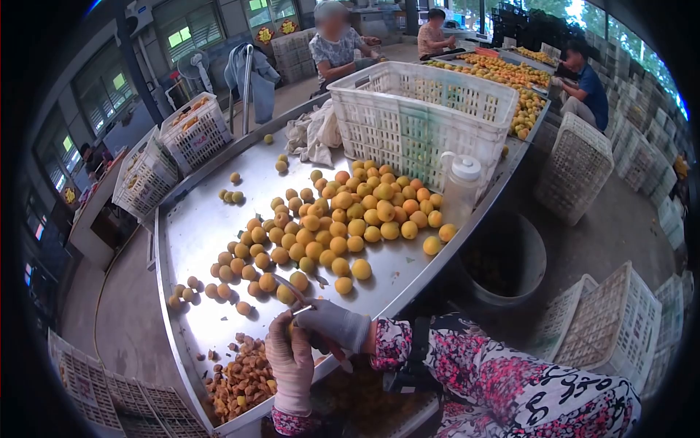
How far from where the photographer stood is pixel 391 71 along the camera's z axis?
71.9cm

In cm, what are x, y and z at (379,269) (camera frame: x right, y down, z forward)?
(4.2, 11.6, 51.9)

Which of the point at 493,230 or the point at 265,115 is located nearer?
the point at 493,230

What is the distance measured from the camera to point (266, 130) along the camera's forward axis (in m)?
0.938

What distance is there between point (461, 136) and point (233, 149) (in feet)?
3.210

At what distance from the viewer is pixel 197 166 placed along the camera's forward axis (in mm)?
876

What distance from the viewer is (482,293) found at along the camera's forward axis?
0.460 meters

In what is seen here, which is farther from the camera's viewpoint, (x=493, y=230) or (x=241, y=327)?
(x=493, y=230)

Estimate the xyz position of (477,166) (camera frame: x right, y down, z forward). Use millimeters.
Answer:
(245, -114, 419)

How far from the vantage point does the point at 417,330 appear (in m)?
0.285

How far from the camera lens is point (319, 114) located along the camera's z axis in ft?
2.629

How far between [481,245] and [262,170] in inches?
34.56

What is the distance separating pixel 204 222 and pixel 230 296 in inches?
14.20

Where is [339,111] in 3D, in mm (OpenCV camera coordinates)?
(-69, -335, 632)

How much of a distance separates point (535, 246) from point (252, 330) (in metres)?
0.810

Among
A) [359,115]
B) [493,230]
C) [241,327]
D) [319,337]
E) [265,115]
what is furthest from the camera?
[265,115]

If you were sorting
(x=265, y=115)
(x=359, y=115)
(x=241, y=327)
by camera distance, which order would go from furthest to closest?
(x=265, y=115)
(x=359, y=115)
(x=241, y=327)

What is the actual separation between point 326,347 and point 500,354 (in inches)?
10.02

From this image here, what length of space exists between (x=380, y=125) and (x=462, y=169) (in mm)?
283

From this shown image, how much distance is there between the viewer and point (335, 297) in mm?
486

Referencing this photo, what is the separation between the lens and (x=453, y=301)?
0.629 meters

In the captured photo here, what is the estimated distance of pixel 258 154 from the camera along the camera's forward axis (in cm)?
88.8

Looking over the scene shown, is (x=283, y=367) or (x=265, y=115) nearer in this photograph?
(x=283, y=367)
